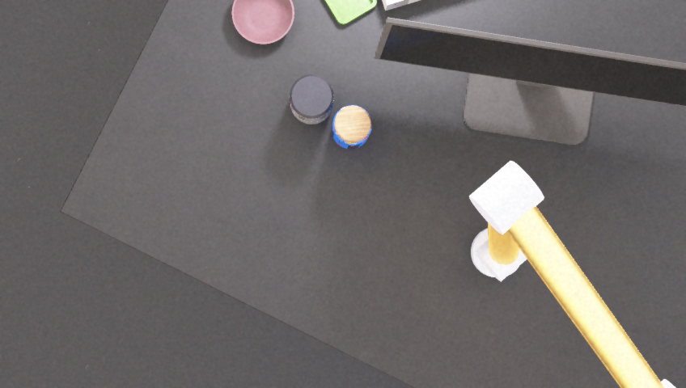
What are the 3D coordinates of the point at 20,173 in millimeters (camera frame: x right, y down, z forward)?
(-721, -46, 2880)

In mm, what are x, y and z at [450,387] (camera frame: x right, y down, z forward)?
(185, 335, 2227)

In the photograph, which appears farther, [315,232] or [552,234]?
[315,232]

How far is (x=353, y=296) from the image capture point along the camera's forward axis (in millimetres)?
2230

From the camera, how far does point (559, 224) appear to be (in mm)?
2243

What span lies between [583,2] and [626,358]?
29.27 inches

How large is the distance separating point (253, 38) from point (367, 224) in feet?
1.238

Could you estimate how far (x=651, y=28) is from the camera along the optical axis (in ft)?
7.418

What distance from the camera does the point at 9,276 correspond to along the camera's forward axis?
287.0cm

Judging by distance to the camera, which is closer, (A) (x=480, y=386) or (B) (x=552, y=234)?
(B) (x=552, y=234)

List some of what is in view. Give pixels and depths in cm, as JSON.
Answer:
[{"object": "can", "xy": [311, 99], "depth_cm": 213.1}, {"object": "jar", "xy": [351, 127], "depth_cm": 211.3}]

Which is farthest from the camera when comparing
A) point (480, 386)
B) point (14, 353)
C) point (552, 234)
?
point (14, 353)

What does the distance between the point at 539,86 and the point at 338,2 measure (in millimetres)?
379

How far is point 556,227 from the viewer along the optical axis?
224.3 centimetres

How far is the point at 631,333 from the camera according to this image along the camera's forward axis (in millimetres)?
2239

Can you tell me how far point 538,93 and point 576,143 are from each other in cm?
10.9

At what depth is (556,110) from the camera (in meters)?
2.241

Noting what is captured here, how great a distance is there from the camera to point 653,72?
1.865 meters
